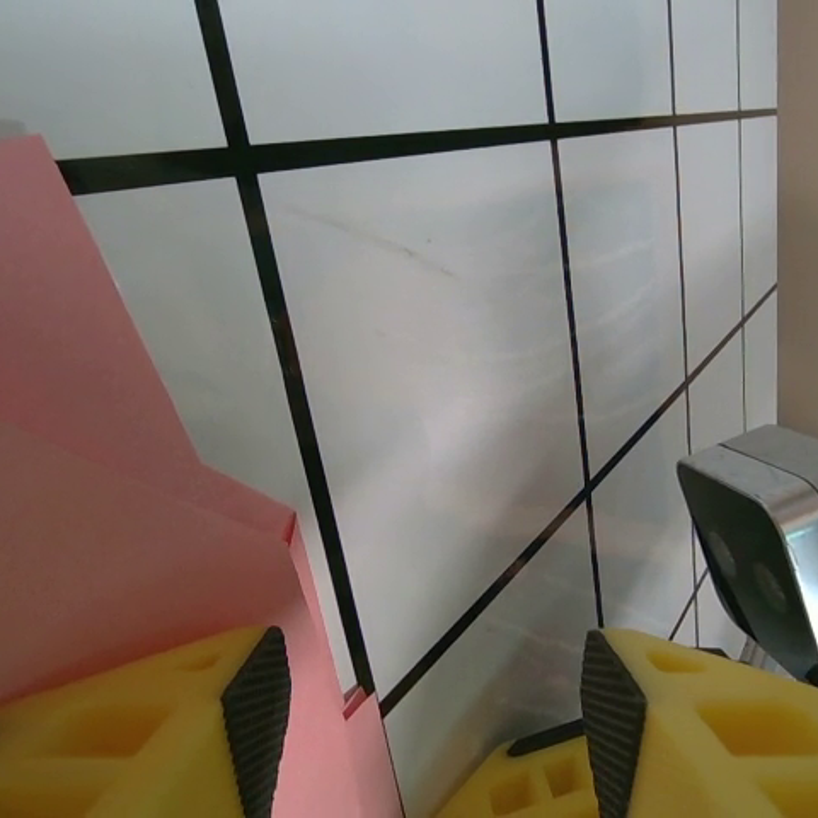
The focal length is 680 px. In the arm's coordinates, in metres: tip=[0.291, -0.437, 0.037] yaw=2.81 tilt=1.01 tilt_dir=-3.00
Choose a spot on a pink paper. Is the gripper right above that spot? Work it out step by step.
Pink paper: pixel (38, 513)
Where the gripper would land: (309, 620)
Gap right in the image: about -0.041 m
Gap up in the image: about 0.024 m
Image right, in the arm's axes = (cos(yaw), sin(yaw)) = (cos(2.81), sin(2.81)) = (-0.946, 0.326)
Image up, in the arm's axes = (-sin(yaw), cos(yaw)) = (-0.326, -0.946)
Move = gap right * image right + gap up * image up = -0.041 * (-0.946, 0.326) + 0.024 * (-0.326, -0.946) = (0.031, -0.036) m
New position = tip + move = (0.291, -0.437) + (0.031, -0.036) = (0.322, -0.473) m
Length of the move = sqrt(0.031^2 + (-0.036)^2) = 0.048 m
Lined up (within 0.02 m)? 0.048 >= 0.02, so no
